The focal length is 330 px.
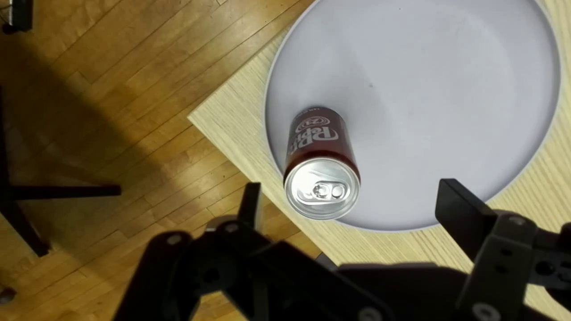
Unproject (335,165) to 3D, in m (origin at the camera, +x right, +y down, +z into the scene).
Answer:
(0.032, 0.006, 0.223)

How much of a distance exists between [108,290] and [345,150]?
1.676m

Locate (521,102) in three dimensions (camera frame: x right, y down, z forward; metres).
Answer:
(0.214, -0.050, 0.300)

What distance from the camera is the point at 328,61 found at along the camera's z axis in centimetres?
29.2

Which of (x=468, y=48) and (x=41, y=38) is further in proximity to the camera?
(x=41, y=38)

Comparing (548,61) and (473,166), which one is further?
(473,166)

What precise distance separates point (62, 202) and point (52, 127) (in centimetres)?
33.0

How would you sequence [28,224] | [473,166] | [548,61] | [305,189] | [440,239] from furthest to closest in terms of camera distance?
1. [28,224]
2. [440,239]
3. [473,166]
4. [548,61]
5. [305,189]

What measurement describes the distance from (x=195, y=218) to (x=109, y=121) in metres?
0.481

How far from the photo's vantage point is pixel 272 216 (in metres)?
1.285

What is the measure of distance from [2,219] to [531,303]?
1.771 m

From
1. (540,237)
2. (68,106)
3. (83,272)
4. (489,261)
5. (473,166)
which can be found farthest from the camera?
(83,272)

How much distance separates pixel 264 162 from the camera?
1.136 ft

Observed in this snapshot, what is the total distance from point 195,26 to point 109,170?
0.642 metres

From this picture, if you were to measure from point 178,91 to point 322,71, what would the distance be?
34.47 inches

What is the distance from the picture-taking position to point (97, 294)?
1531 mm

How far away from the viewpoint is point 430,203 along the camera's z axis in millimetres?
354

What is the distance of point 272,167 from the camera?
0.349 metres

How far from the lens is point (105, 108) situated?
1.109m

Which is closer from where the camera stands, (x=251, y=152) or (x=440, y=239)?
(x=251, y=152)

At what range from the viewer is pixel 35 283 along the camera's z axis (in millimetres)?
1522

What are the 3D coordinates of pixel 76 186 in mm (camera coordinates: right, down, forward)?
(-823, 114, 1264)

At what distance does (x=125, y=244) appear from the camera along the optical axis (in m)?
1.382
